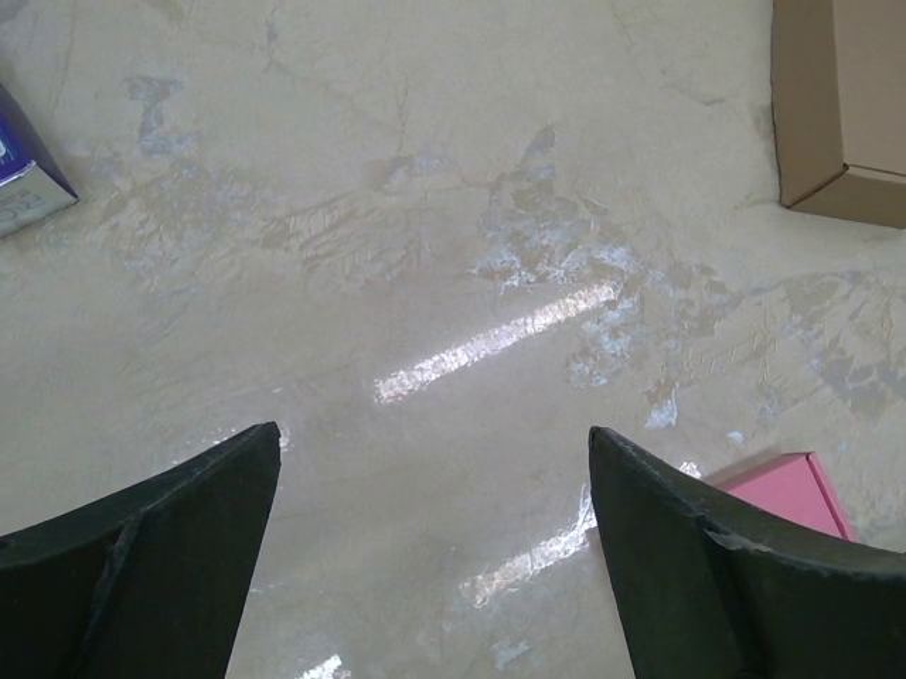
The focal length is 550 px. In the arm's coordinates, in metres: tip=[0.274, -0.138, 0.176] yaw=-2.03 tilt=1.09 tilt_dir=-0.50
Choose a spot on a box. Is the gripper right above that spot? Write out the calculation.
Box: at (838, 50)
Going straight down, the gripper lands at: (415, 459)
Gap right in the image ≈ 0.255 m
Gap up in the image ≈ 0.249 m
Image right, in the arm's axes = (cos(yaw), sin(yaw)) = (cos(-2.03), sin(-2.03)) = (-0.443, -0.896)
Image up, in the arm's axes = (-sin(yaw), cos(yaw)) = (0.896, -0.443)
Move = gap right * image right + gap up * image up = 0.255 * (-0.443, -0.896) + 0.249 * (0.896, -0.443) = (0.110, -0.339) m
Goal = tip + move = (0.274, -0.138) + (0.110, -0.339) = (0.384, -0.477) m
Distance to move = sqrt(0.110^2 + (-0.339)^2) = 0.356 m
Lined up (within 0.02 m)? 0.356 >= 0.02, so no
